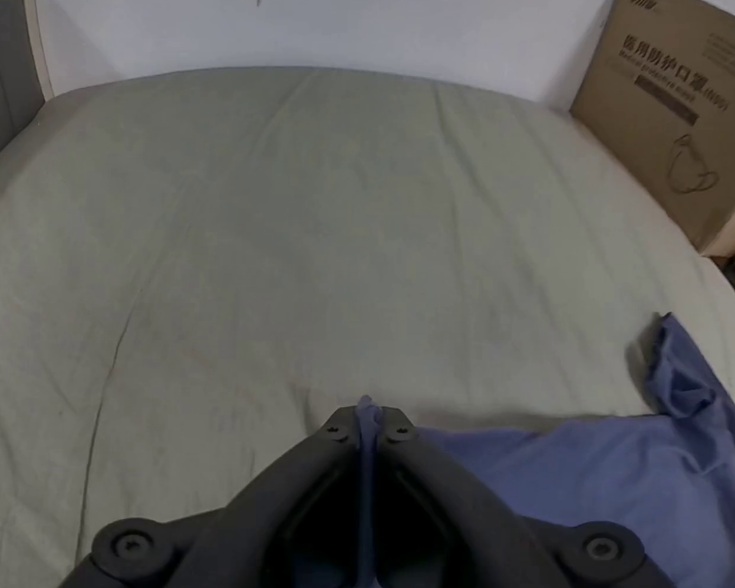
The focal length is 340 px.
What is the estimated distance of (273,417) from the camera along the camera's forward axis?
0.211 metres

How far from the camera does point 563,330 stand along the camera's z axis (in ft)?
0.945

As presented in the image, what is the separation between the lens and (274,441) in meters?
0.202

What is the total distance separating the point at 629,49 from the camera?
51.9 centimetres

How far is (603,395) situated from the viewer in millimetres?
251

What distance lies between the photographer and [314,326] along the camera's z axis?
0.257m

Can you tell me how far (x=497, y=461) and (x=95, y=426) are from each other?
28.3cm

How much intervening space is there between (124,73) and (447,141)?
795mm

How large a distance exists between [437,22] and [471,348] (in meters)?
0.754

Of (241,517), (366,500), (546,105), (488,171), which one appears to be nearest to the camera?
(241,517)

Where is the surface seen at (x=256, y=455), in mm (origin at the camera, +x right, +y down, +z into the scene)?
(-71, 105, 194)

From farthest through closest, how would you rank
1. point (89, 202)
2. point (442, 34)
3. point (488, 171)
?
point (442, 34), point (488, 171), point (89, 202)

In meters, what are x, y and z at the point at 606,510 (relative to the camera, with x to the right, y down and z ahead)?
(0.184, 0.174, 0.181)

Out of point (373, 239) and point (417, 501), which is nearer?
point (417, 501)

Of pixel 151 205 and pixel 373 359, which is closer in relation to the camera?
pixel 373 359

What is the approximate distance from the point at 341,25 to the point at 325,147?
43.9 centimetres

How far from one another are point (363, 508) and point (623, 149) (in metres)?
0.957

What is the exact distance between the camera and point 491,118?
0.587 meters

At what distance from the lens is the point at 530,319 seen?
0.952 feet

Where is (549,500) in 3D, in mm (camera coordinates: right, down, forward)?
(127, 150, 187)

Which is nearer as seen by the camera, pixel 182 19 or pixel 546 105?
pixel 182 19

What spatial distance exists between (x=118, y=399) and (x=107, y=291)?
10.4cm

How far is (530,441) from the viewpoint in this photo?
0.691ft
